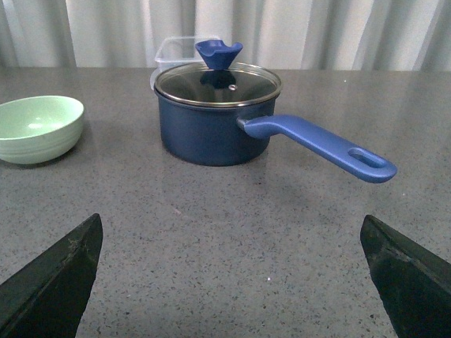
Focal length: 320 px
> Sideways move to line up with the long blue handle located at column 367, row 166, please.
A) left by 0.12 m B) right by 0.12 m
B)
> Along the approach direction, how far must the gripper still advance to reach the long blue handle located at column 367, row 166?
A) 0.13 m B) 0.18 m
A)
